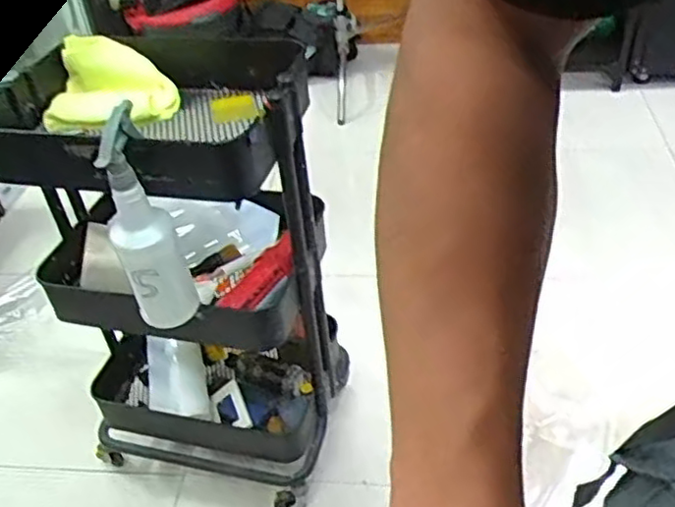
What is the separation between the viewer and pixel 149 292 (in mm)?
910

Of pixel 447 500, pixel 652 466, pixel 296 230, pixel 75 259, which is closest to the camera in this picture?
pixel 447 500

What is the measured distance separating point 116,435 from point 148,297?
0.499m

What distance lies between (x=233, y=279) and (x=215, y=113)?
0.267 m

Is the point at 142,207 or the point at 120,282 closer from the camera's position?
the point at 142,207

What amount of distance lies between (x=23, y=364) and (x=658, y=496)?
1.462 m

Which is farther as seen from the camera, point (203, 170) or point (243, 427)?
point (243, 427)

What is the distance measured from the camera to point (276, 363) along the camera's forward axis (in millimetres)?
1301

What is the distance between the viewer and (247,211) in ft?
3.974

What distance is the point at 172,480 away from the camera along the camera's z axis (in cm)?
135.3

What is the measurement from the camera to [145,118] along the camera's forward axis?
39.26 inches

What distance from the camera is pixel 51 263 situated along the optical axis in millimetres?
1125

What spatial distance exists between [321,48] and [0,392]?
4.902ft

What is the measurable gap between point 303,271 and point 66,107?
1.436 ft

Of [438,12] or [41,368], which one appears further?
[41,368]

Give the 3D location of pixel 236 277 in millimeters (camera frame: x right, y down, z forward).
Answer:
(-167, 40, 1141)

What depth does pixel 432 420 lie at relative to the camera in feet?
0.919

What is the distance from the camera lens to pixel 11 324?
171.2cm

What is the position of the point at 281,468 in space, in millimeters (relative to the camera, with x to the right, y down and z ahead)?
(-99, 378, 1216)

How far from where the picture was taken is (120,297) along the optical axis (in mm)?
1054

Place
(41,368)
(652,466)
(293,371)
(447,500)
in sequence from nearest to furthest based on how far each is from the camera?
(447,500), (652,466), (293,371), (41,368)

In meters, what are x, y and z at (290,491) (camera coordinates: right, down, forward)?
(-0.084, 0.423, 1.225)

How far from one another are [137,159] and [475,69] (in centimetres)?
59.5
